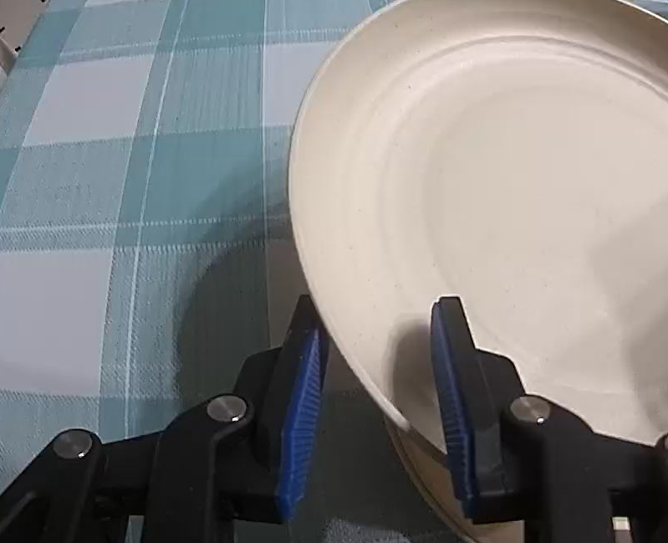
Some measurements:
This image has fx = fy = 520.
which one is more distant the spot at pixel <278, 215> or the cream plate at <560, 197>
the spot at pixel <278, 215>
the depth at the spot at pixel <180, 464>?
6.8 centimeters
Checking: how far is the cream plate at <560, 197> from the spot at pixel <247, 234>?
18.8 centimeters
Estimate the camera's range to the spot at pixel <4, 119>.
34.3 centimeters
